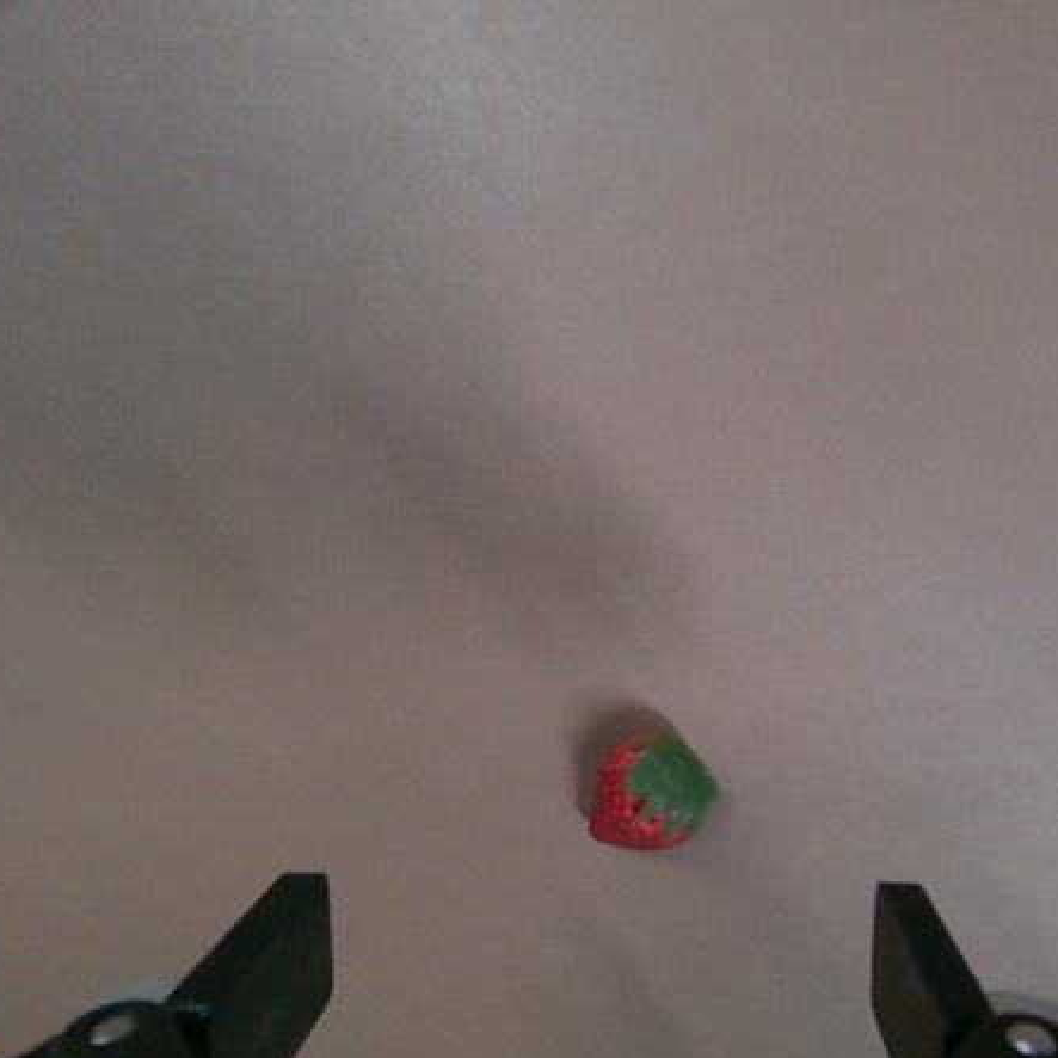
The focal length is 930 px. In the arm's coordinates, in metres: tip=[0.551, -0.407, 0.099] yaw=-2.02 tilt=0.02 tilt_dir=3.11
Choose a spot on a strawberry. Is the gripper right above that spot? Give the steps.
Strawberry: at (657, 794)
Going straight down, the gripper lands at: (621, 776)
Offset right in the image ≈ 0.010 m
Offset up in the image ≈ -0.005 m
Image right, in the arm's axes = (cos(yaw), sin(yaw)) = (cos(-2.02), sin(-2.02)) = (-0.434, -0.901)
Image up, in the arm's axes = (-sin(yaw), cos(yaw)) = (0.901, -0.434)
Move = offset right * image right + offset up * image up = 0.010 * (-0.434, -0.901) + (-0.005) * (0.901, -0.434) = (-0.009, -0.007) m
Goal = tip + move = (0.551, -0.407) + (-0.009, -0.007) = (0.542, -0.414) m
Length of the move = sqrt((-0.009)^2 + (-0.007)^2) = 0.011 m
Lined up (within 0.02 m)? 0.011 < 0.02, so yes
